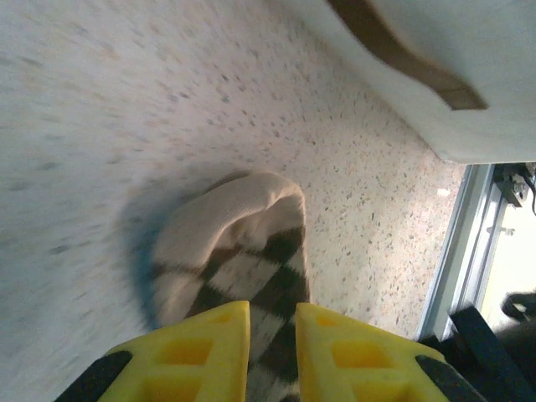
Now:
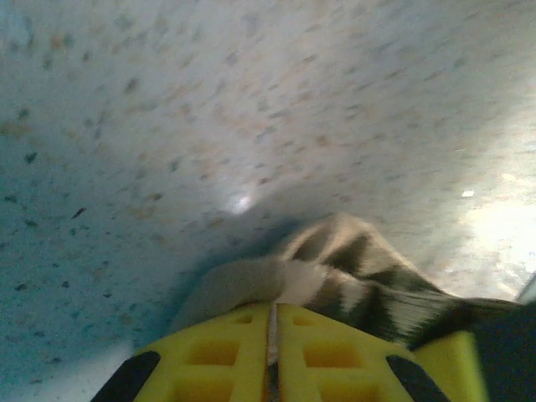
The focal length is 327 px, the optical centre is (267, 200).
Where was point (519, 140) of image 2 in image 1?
[330, 252]
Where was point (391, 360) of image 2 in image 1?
on the gripper
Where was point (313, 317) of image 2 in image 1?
on the gripper
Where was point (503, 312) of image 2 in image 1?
moved
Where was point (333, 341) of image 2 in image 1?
on the gripper
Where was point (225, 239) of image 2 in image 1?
moved
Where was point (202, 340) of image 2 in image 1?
on the gripper
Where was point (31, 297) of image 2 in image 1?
out of view
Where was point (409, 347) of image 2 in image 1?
on the gripper
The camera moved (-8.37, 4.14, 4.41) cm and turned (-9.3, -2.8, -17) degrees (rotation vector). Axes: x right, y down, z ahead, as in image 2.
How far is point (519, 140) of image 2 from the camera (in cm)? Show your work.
Same point in image 1: (330, 252)
Lens distortion: small
Corrected for the turn = (330, 252) rotated by (9.3, 2.8, 17) degrees = (335, 218)
Shift in x = 335 - 519 = -184 px
Pixels from centre = 335 - 267 = 68 px
Depth = (focal length × move right - pixels from centre × move ahead) / shift = (327 × (-8.37) - 68 × 4.41) / (-184) = (-2736.99 - 299.88) / (-184) = -3036.87 / (-184) = 16.5 cm
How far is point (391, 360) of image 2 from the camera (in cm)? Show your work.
Same point in image 1: it moves with the camera, so can't triangulate
Depth by eye ≈ 6.1 cm
